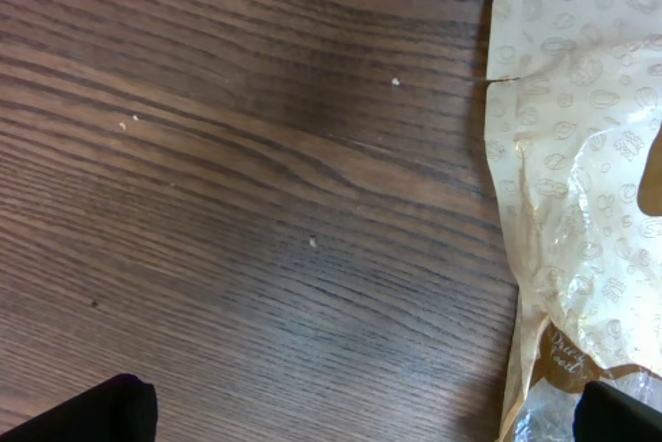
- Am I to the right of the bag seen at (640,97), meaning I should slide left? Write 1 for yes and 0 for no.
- 0
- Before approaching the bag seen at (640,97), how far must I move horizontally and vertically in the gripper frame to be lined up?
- 0.072 m right, 0.057 m up
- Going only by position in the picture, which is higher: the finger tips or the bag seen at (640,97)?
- the bag seen at (640,97)
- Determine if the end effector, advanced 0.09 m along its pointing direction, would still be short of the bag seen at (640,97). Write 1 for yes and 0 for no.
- 0
